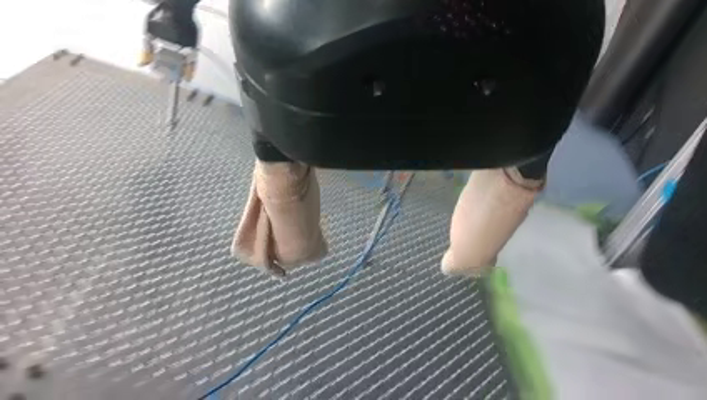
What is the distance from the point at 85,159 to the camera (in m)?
0.708

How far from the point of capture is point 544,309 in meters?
0.771

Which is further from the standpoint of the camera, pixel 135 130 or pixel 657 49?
pixel 657 49

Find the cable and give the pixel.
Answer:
(335, 290)

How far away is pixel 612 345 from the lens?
0.750 meters

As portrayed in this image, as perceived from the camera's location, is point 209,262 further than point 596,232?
No

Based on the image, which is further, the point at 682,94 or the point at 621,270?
the point at 682,94

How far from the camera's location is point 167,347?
0.506 meters

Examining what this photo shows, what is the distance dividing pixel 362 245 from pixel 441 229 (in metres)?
0.176

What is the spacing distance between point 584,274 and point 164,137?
29.63 inches

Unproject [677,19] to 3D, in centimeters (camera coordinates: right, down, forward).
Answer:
(78.6, -48.6, 125.0)

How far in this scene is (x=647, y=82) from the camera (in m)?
1.360

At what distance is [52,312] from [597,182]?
1.169 m

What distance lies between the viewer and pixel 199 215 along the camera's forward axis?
68.5cm

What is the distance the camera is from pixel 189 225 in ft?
2.181

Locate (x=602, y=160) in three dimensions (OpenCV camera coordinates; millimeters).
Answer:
(634, -143, 1325)

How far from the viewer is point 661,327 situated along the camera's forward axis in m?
0.834

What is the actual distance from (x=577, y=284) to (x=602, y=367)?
0.626 ft
